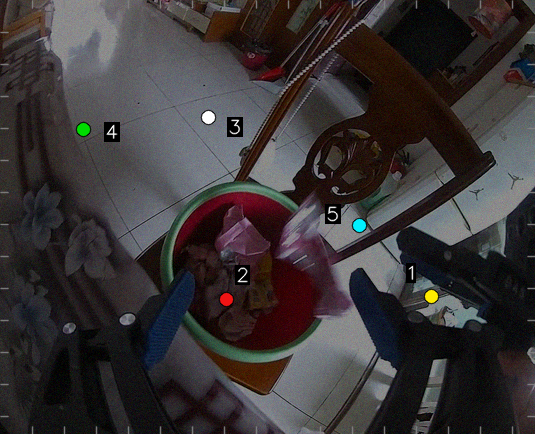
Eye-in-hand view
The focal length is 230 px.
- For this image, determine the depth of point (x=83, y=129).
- 88.9 cm
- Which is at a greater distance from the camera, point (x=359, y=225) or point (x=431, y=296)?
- Point (x=359, y=225)
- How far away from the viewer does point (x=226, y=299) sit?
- 35.5 cm
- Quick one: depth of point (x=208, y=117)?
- 130.3 cm
